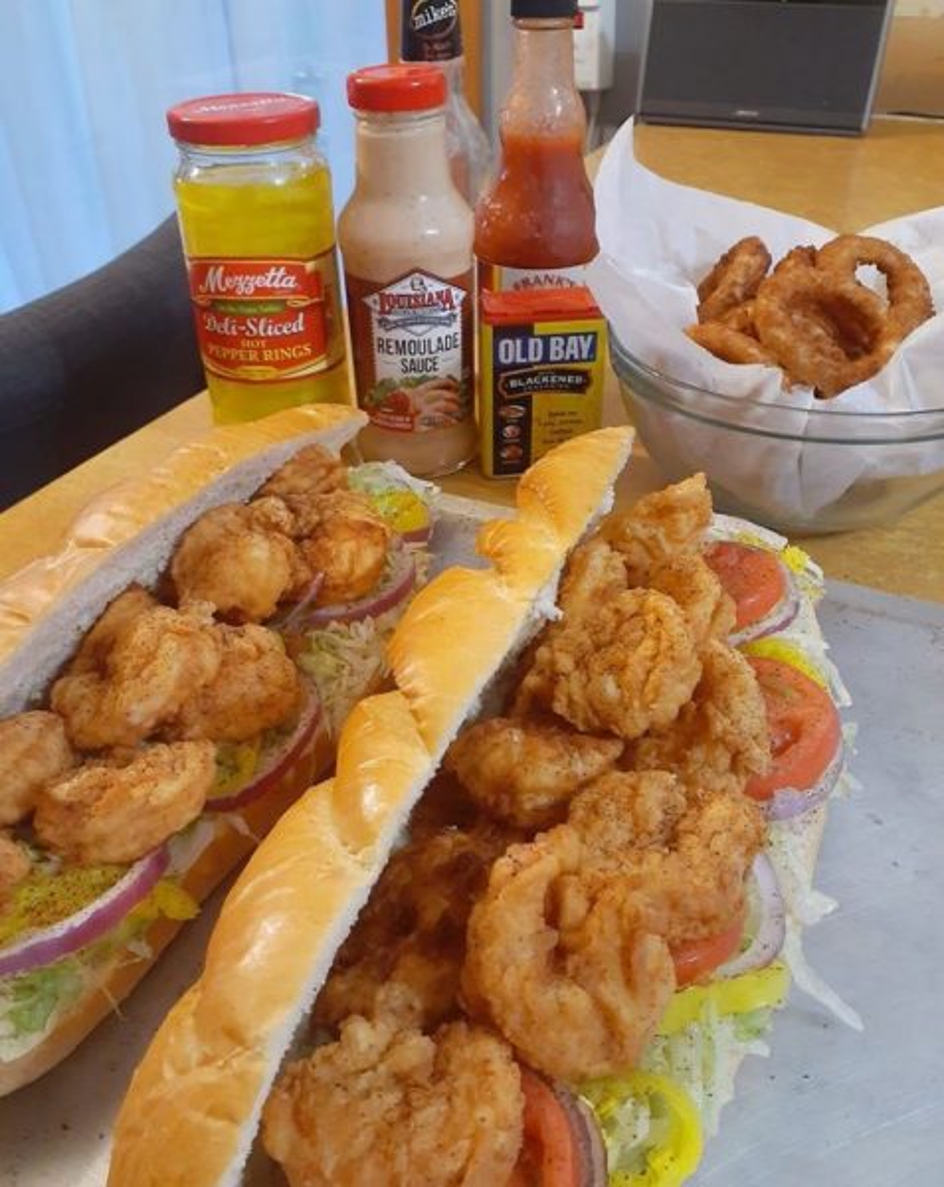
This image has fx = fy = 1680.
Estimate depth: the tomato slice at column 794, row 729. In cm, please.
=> I'd say 59.5cm.
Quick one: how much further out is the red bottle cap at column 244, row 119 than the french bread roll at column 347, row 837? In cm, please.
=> About 17.2cm further away.
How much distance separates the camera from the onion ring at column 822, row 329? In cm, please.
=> About 70.6cm.
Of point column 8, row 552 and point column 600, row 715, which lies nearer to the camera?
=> Should be point column 600, row 715.
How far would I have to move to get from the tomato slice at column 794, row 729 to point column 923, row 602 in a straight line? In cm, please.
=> I get 12.7cm.
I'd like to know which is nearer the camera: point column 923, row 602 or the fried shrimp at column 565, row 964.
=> The fried shrimp at column 565, row 964, I think.
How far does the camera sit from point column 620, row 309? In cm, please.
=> I'd estimate 69.7cm.
